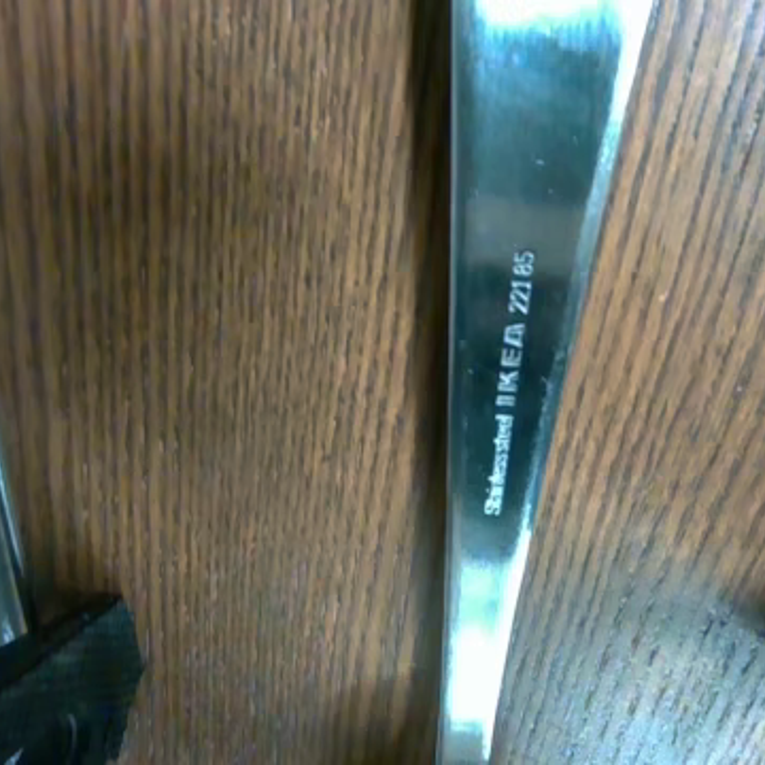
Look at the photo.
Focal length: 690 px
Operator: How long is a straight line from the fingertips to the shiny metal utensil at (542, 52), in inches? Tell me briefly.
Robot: Straight-line range from the fingertips to the shiny metal utensil at (542, 52): 2.9 in.
